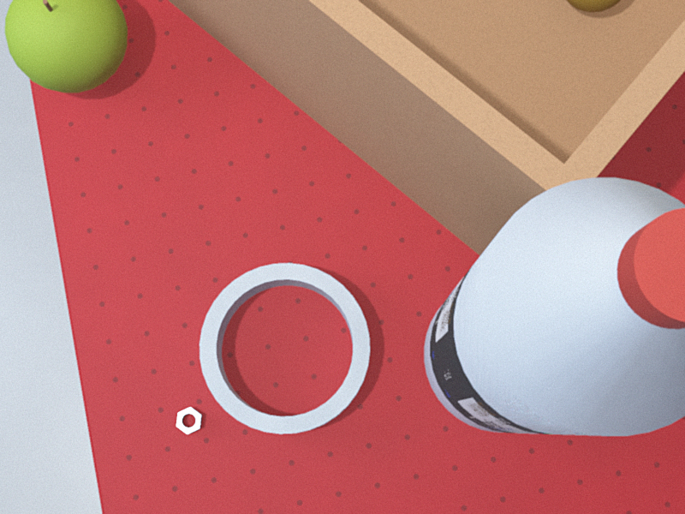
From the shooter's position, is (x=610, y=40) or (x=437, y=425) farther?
(x=610, y=40)

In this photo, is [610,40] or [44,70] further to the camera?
[610,40]

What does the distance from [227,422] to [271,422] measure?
3.6 cm

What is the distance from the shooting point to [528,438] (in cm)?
54.3

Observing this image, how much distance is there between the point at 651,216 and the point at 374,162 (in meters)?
0.288

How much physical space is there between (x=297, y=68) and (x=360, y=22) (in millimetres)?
107

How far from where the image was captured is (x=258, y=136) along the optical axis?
575mm

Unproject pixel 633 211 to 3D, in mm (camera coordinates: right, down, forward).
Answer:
(88, -14, 288)

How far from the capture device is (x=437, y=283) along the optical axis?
55.9 cm

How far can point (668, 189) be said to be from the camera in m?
0.568

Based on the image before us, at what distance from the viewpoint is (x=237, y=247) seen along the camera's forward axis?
56.3 centimetres

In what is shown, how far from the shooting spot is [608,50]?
0.580 m

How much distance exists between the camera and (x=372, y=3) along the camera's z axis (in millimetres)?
586

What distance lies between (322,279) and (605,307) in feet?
0.911

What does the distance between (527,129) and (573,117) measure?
2.8 centimetres

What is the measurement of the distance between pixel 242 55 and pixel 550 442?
0.288 metres

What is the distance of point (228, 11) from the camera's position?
0.514 meters

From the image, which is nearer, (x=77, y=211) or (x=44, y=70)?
(x=44, y=70)

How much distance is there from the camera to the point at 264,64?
1.813ft

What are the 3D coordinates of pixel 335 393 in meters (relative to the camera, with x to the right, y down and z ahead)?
(-0.004, 0.078, 0.548)

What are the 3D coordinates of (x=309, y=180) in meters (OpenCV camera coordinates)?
(-0.020, -0.046, 0.570)
